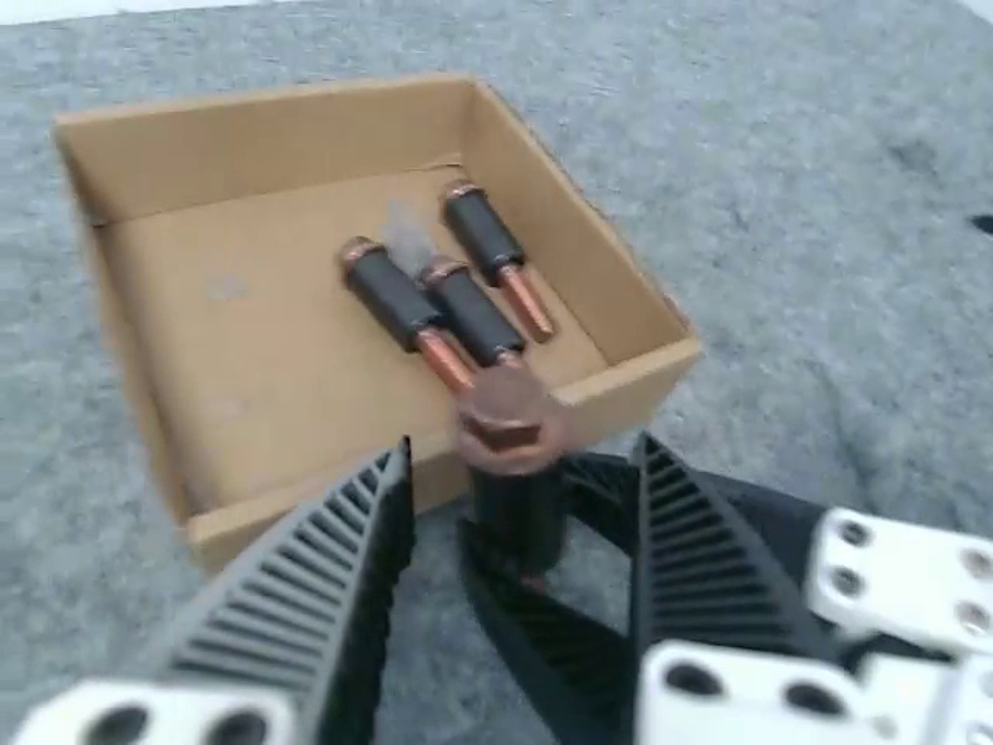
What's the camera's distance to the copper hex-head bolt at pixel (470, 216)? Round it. about 0.26 metres
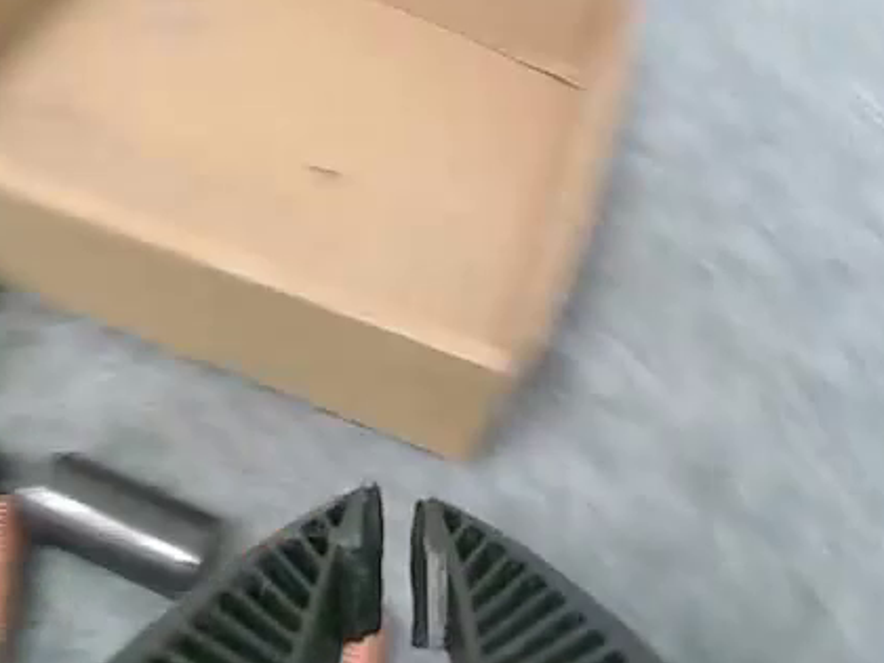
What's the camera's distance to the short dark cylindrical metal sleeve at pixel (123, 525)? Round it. about 0.19 metres
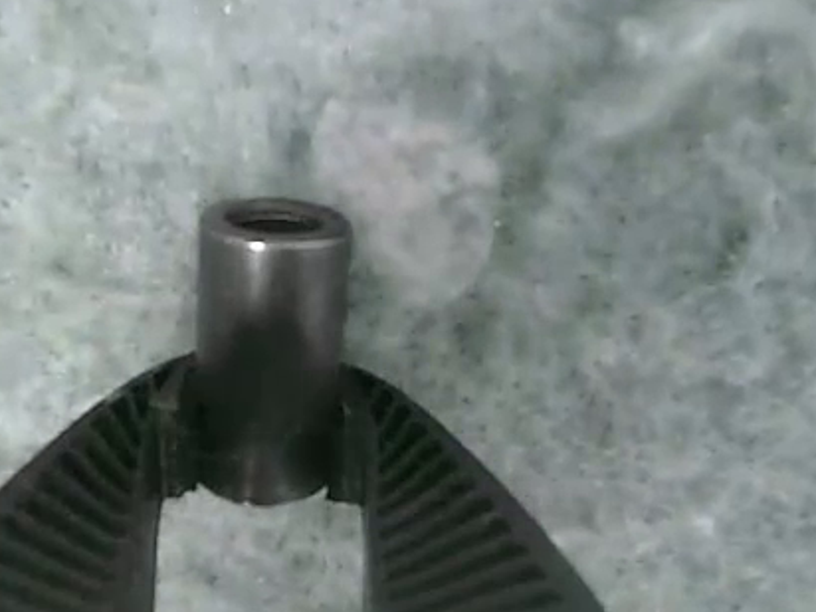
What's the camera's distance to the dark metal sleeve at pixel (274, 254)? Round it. about 0.11 metres
